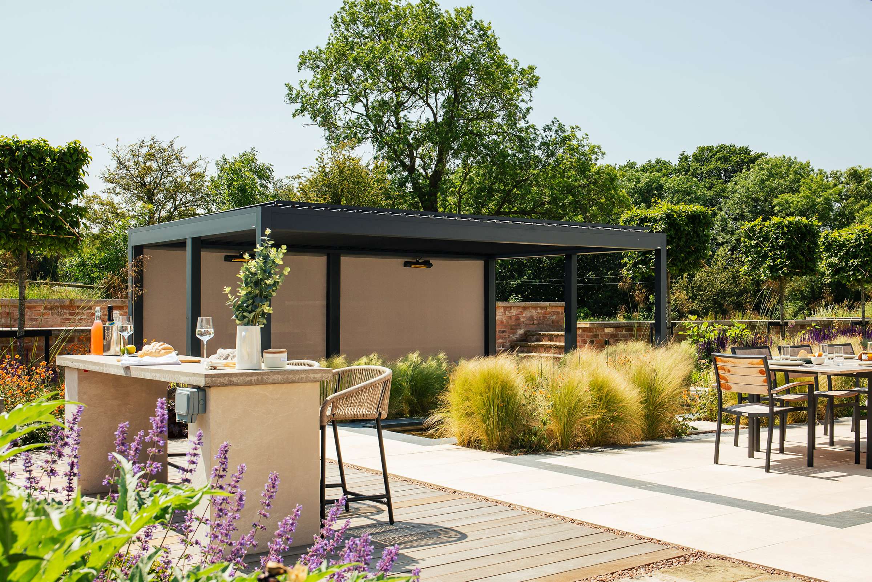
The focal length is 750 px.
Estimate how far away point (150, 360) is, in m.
4.059
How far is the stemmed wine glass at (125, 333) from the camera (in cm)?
453.1
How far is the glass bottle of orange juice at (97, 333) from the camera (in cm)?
492.6
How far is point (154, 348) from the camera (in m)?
4.273
